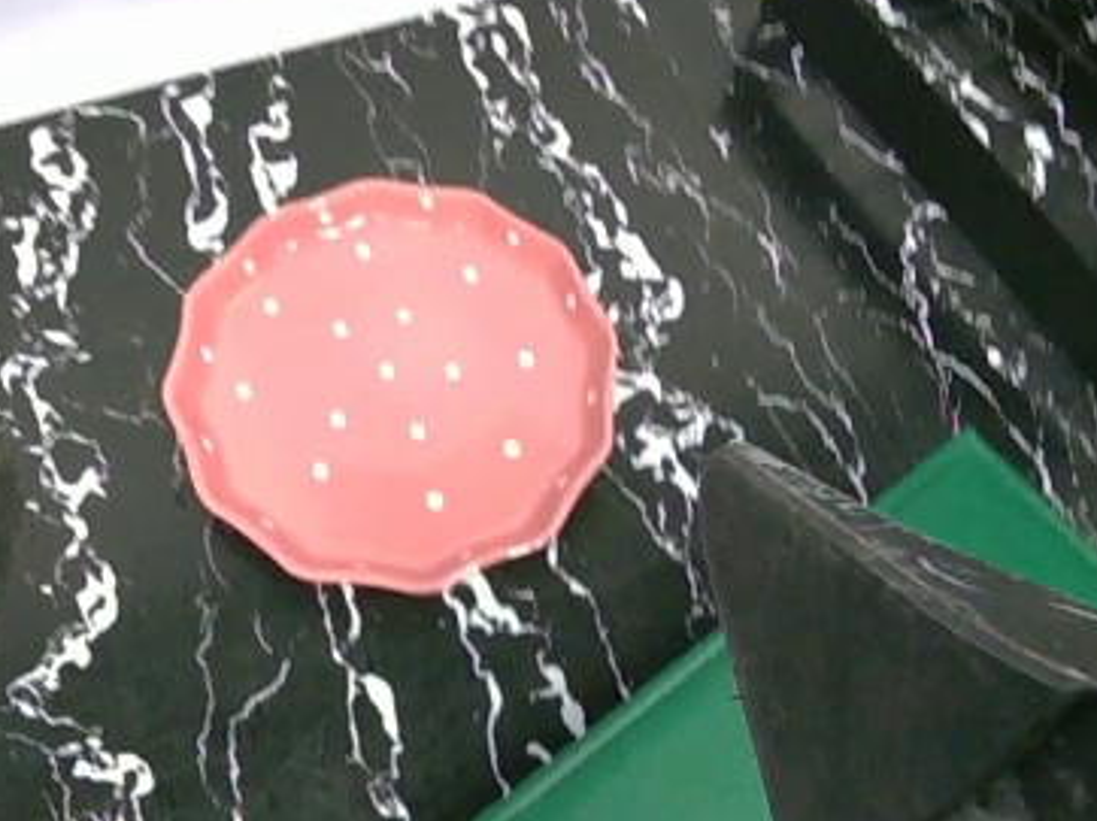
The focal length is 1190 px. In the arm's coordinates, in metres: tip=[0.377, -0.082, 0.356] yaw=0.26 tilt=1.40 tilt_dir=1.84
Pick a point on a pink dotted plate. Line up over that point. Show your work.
Pink dotted plate: at (386, 392)
Going straight down, the gripper lands at: (391, 817)
Error right in the picture ≈ -0.002 m
Error up in the picture ≈ 0.174 m
Picture right, in the arm's axes = (cos(yaw), sin(yaw)) = (cos(0.26), sin(0.26)) = (0.966, 0.257)
Picture up, in the arm's axes = (-sin(yaw), cos(yaw)) = (-0.257, 0.966)
Move = error right · picture right + error up · picture up = -0.002 · (0.966, 0.257) + 0.174 · (-0.257, 0.966) = (-0.047, 0.168) m
Goal = tip + move = (0.377, -0.082) + (-0.047, 0.168) = (0.330, 0.086) m
Length of the move = √((-0.047)² + 0.168²) = 0.174 m
Lined up already (within 0.02 m)? 0.174 ≥ 0.02, so no
